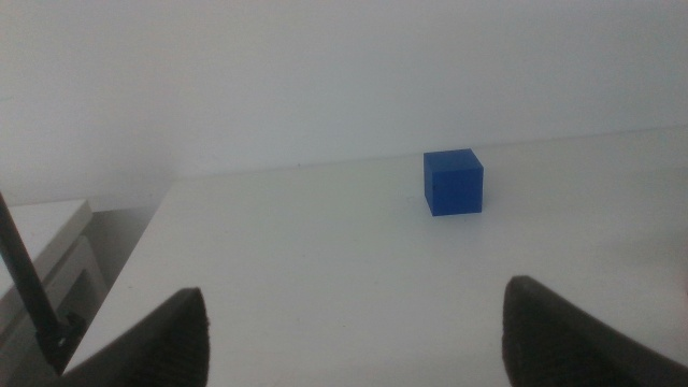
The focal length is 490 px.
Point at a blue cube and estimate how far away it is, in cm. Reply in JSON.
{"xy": [453, 167], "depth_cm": 48.1}
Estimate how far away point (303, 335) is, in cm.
36.0
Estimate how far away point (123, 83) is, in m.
0.580
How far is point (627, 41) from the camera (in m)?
0.587
